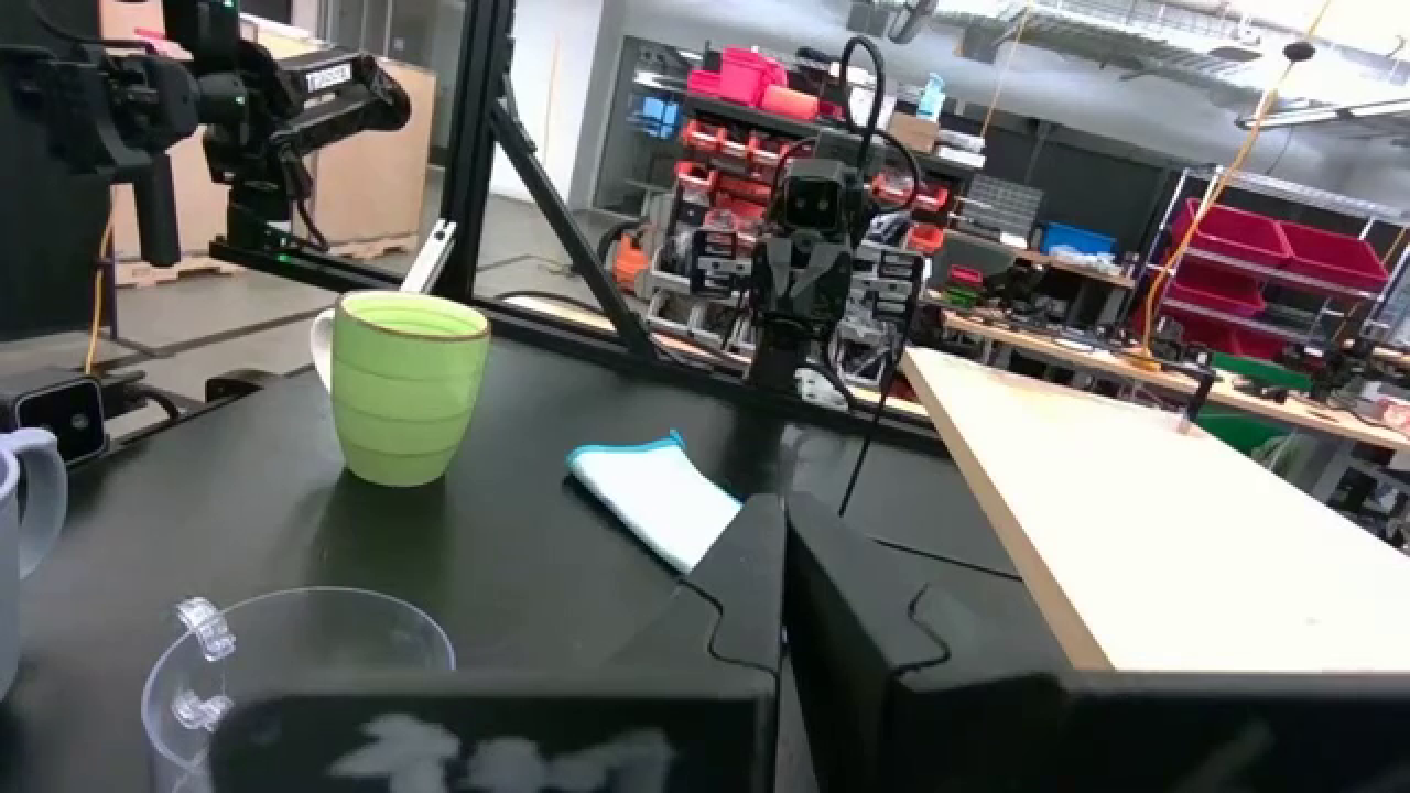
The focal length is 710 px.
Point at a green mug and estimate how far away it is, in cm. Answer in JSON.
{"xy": [399, 342], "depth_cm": 40.6}
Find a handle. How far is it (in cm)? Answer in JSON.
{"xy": [31, 443], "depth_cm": 25.5}
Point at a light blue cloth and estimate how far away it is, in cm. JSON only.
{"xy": [657, 494], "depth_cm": 50.4}
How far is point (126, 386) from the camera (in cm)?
41.8
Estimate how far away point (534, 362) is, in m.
0.733
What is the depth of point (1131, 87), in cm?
309.3
